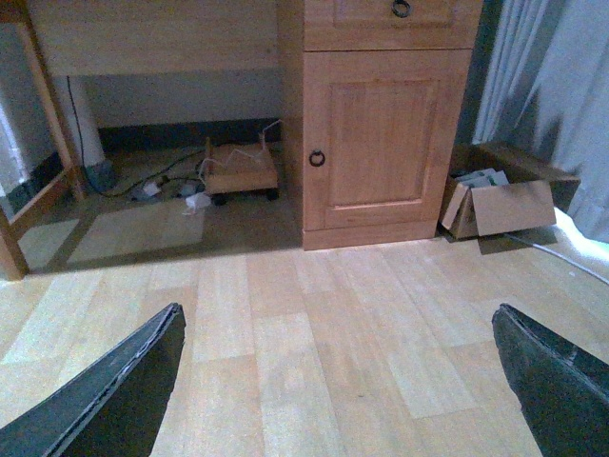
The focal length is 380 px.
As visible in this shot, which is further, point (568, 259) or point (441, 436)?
point (568, 259)

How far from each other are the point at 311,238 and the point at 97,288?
573 mm

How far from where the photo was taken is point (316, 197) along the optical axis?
0.98 metres

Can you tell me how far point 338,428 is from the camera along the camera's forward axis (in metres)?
0.64

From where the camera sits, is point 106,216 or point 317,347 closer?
point 317,347

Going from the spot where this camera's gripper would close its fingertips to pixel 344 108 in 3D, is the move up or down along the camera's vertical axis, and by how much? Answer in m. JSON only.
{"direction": "up", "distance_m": 0.315}

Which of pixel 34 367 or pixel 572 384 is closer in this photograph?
pixel 572 384

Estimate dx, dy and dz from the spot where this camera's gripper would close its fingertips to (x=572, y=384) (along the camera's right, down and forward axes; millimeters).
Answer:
(45, 7, -26)

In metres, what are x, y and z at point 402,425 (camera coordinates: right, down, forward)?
(0.167, 0.330, 0.646)

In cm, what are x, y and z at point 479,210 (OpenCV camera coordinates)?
(42.9, -5.5, 92.9)

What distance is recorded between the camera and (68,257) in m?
1.11

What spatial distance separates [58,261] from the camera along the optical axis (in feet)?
3.60

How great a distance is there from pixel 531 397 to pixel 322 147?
87.1cm

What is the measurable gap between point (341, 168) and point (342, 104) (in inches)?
6.12

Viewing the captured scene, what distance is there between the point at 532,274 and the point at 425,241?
285 mm

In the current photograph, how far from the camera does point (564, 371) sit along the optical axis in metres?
0.08

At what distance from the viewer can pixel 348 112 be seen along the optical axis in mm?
894

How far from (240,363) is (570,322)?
72.7 cm

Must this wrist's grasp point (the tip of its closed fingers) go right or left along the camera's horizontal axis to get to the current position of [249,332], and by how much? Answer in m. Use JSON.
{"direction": "left", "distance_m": 0.130}

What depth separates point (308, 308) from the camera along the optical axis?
0.90m

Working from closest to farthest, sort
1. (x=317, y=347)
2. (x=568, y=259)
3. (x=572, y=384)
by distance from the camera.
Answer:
(x=572, y=384)
(x=317, y=347)
(x=568, y=259)

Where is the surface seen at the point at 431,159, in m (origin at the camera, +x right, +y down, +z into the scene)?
(0.326, -0.189, 0.972)

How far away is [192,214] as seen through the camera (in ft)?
4.28

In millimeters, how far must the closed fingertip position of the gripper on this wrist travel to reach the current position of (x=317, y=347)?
735

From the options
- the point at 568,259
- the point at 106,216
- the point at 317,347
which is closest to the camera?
the point at 317,347

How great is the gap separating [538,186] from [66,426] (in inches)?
42.45

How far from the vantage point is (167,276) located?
3.334 feet
